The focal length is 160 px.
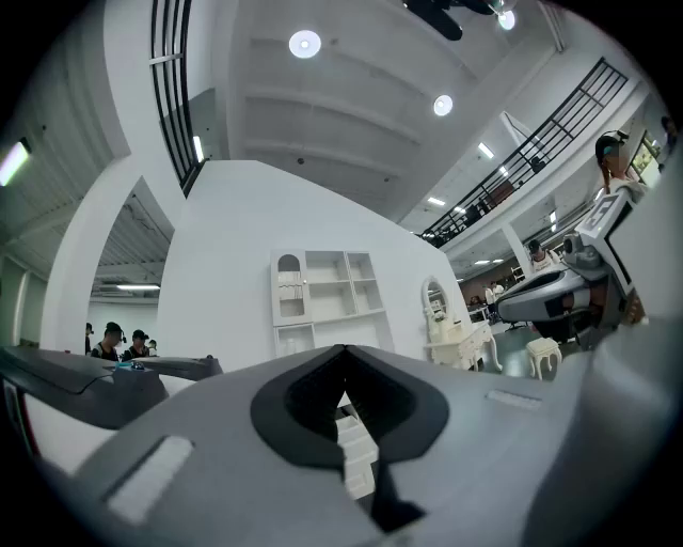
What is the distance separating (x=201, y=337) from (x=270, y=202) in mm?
1556

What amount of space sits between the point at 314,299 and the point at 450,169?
4929mm

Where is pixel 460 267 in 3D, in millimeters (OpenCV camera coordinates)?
(4474, -96, 5404)

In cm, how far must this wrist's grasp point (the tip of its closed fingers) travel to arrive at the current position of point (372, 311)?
134.2

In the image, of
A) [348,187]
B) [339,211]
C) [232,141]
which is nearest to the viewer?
[339,211]

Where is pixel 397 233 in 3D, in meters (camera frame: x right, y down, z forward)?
(0.816, -0.560, 2.353)

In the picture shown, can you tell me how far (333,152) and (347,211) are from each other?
2.917 m

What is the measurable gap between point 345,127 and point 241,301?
14.446 feet

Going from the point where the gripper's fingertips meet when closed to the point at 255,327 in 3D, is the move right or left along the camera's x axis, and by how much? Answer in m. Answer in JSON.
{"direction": "left", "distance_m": 0.734}

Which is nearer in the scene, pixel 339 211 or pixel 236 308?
pixel 236 308

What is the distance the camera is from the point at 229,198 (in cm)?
155.1

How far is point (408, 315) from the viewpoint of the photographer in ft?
5.863

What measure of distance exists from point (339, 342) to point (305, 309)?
1.645 ft

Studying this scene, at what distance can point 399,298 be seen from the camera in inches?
72.38

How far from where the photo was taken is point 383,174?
4684 mm

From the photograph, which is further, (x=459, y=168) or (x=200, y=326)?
(x=459, y=168)

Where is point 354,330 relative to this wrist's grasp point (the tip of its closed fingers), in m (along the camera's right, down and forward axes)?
(0.098, 0.534, 1.393)

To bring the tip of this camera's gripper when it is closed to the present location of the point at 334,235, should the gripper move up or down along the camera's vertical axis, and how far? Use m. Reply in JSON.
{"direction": "up", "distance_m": 0.461}

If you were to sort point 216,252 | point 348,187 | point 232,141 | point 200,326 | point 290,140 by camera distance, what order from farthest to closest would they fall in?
point 348,187, point 290,140, point 232,141, point 216,252, point 200,326

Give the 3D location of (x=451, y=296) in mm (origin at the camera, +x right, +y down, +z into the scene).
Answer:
(1702, 416, 2248)

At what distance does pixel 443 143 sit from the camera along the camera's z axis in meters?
3.339

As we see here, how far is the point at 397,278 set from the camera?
1957 millimetres

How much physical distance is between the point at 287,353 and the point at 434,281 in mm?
2056

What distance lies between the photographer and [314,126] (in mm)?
3078

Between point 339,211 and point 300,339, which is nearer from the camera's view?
point 300,339

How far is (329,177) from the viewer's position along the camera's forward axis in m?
4.453

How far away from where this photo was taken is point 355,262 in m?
1.789
